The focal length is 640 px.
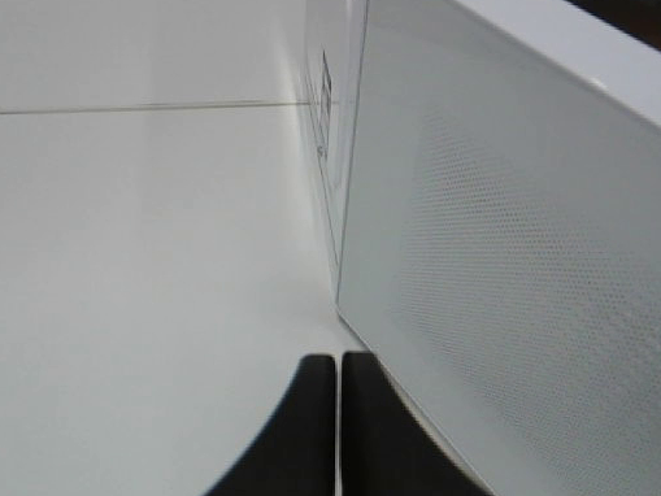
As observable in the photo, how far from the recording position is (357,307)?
13.95 inches

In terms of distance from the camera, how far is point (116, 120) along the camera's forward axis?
0.545 m

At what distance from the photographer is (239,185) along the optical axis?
1.633 ft

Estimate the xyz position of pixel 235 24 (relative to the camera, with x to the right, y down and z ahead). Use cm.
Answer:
(-9.9, -23.3, 66.5)

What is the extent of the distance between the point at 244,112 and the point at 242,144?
4.5 cm

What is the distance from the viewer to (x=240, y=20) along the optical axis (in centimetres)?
67.1

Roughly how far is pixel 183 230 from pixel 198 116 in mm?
136

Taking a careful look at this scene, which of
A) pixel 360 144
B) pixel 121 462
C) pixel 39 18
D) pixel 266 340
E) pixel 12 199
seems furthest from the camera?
pixel 39 18

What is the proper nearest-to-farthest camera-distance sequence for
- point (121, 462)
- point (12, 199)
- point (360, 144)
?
point (360, 144) → point (121, 462) → point (12, 199)

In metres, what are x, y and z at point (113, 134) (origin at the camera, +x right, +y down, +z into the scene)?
(-0.180, -0.094, 0.533)

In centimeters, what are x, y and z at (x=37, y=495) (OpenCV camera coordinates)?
(-15.0, 12.6, 33.6)

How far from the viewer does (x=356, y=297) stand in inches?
13.83

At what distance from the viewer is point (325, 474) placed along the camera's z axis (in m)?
0.083

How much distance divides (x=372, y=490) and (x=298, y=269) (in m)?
0.367

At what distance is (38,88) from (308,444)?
0.581m

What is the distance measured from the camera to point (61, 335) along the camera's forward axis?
0.400 m

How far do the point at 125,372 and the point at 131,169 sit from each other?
0.184 meters

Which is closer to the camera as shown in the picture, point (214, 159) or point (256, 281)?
point (256, 281)

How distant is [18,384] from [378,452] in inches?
13.81

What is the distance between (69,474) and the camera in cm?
34.4

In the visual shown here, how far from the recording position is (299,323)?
411 millimetres

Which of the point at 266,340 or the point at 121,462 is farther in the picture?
the point at 266,340

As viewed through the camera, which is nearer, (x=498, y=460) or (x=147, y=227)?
(x=498, y=460)
